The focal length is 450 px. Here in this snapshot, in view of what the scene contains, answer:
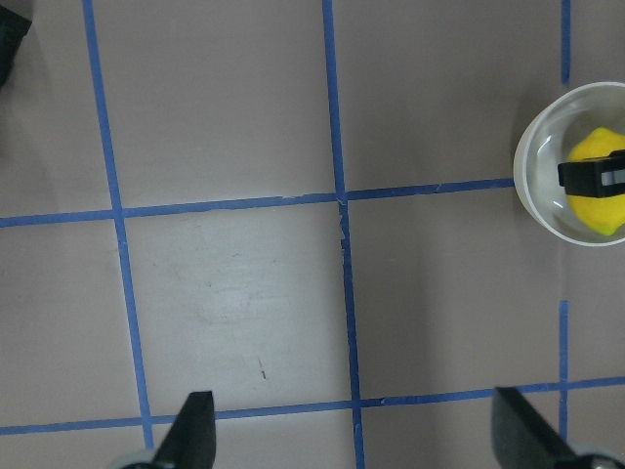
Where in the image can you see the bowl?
(542, 210)

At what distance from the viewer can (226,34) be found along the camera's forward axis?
1.500 ft

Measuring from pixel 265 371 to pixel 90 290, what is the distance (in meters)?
0.211

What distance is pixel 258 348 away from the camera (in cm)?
50.6

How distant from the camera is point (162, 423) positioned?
0.517 meters

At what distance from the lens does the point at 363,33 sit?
0.460 m

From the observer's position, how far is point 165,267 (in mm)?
490

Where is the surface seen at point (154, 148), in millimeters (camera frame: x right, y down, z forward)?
(-167, -92, 472)

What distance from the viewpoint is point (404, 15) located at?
0.458 metres

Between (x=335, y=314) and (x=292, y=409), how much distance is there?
12.3 cm

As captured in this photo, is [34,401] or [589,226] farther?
[34,401]

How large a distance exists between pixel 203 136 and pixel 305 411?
0.325 m

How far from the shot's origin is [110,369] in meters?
0.506

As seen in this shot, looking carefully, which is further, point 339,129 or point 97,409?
point 97,409

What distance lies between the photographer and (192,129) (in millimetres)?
470

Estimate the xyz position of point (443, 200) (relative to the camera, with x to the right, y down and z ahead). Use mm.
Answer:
(138, -38, 486)

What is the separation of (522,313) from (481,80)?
257mm
